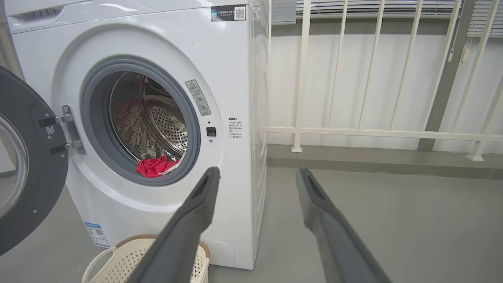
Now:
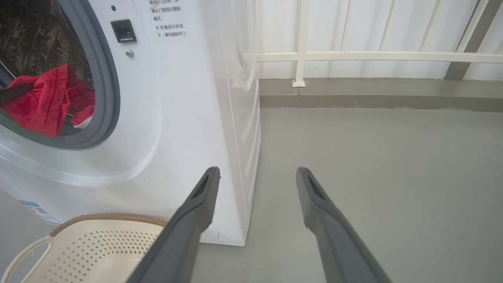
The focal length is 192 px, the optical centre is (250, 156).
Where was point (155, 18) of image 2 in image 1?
[229, 130]
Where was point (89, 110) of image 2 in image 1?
[168, 163]
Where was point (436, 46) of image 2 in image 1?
[404, 126]
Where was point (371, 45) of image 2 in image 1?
[352, 124]
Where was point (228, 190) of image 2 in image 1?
[248, 218]
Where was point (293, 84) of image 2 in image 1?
[292, 149]
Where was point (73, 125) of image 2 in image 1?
[158, 173]
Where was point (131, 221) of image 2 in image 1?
hidden
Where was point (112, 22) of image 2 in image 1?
[207, 127]
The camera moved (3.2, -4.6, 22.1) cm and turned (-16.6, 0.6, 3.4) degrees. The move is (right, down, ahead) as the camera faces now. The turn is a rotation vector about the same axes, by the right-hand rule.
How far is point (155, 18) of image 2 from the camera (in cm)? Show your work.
Same point in image 1: (229, 130)
Lens distortion: small
Without the rotation = (229, 130) rotated by (16.6, -0.6, -3.4) degrees = (222, 71)
Shift in x = 222 − 155 = 67 px
Pixels from centre = 222 − 250 = -28 px
Depth = (focal length × move right − pixels from centre × move ahead) ÷ shift = (192 × 3.2 − (-28) × 22.1) ÷ 67 = (614.4 − (-618.8)) ÷ 67 = 1233.2 ÷ 67 = 18.4 cm
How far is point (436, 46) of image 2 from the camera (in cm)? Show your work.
Same point in image 1: (404, 126)
Lens distortion: too large to triangulate
Depth by eye ≈ 95.8 cm
